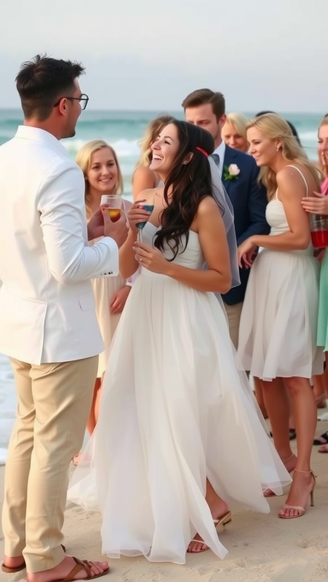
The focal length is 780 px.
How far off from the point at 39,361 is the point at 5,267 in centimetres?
40

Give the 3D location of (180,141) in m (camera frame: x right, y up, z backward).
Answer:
(0.08, 0.69, -3.60)

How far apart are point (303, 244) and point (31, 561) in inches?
81.4

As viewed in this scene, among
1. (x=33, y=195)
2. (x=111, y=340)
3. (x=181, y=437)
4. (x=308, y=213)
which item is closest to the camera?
(x=33, y=195)

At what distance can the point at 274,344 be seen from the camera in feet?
13.6

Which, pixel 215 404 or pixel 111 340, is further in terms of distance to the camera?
pixel 111 340

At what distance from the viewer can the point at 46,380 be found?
3.13m

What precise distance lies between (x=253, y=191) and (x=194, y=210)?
4.35ft

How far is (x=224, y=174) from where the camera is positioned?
189 inches

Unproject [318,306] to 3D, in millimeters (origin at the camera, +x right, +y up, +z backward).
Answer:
(833, -82, -4234)

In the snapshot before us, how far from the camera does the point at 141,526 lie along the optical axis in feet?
11.4

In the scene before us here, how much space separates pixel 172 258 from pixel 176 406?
0.67 m

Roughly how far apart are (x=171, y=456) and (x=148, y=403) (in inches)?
10.1

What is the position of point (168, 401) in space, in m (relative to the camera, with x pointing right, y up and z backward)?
(0.02, -0.50, -3.50)

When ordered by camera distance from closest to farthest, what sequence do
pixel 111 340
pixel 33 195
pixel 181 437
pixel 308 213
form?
pixel 33 195 → pixel 181 437 → pixel 308 213 → pixel 111 340

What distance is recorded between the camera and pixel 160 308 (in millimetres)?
3607

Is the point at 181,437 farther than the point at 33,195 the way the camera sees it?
Yes

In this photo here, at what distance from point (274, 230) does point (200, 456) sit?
1.45m

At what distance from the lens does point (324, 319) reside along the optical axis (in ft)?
13.6

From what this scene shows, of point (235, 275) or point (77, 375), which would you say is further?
point (235, 275)

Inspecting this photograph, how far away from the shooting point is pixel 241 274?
486 cm

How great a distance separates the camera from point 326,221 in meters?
4.09

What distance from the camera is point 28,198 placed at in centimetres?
292
